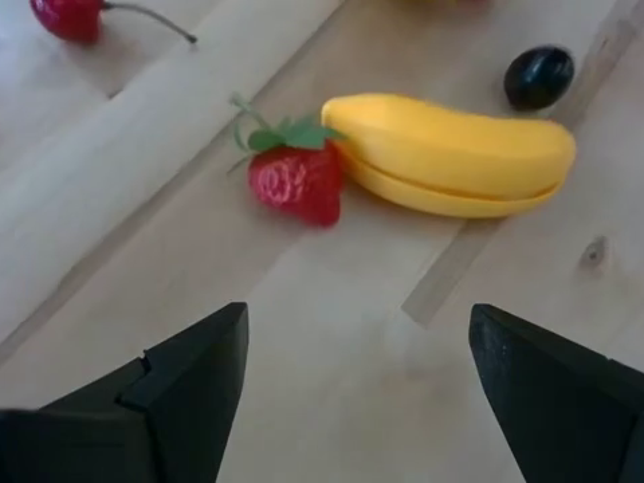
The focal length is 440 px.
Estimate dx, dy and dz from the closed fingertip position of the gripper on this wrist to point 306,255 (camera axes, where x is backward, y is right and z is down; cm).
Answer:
(-4.8, -1.6, -1.5)

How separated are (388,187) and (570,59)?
9.2cm

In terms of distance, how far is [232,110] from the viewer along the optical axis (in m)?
0.17

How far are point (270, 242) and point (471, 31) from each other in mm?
128

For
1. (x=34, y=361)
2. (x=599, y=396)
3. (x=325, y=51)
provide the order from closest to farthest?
(x=599, y=396) < (x=34, y=361) < (x=325, y=51)

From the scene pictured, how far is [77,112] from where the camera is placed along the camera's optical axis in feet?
0.52

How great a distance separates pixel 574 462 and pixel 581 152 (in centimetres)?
15.0

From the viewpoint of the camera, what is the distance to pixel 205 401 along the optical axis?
0.08 meters

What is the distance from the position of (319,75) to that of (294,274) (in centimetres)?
8.1

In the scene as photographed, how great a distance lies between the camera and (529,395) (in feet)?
0.27

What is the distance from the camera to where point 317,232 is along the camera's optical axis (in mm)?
159

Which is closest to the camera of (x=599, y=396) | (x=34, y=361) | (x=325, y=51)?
(x=599, y=396)

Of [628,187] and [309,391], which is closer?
[309,391]

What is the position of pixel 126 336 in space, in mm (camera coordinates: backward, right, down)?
(-144, -65, 32)

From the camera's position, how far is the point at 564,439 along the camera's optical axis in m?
0.07

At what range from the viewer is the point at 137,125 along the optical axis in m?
0.16

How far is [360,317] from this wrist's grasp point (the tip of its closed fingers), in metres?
0.04

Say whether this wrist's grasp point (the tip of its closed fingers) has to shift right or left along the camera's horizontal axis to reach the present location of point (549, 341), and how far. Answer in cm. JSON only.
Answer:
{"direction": "right", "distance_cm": 3.3}

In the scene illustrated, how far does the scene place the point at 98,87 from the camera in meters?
0.16

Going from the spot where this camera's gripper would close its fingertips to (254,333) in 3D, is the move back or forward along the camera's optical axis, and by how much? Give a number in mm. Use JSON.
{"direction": "forward", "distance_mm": 39}

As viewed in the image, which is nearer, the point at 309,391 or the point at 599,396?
the point at 599,396

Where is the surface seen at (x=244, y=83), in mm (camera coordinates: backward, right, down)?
(-170, -30, -62)

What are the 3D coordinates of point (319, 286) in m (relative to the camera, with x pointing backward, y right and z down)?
(-0.155, -0.001, 0.016)

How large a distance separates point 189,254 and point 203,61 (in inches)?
3.06

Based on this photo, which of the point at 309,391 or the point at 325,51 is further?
the point at 325,51

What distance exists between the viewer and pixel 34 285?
144 millimetres

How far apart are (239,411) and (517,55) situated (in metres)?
0.18
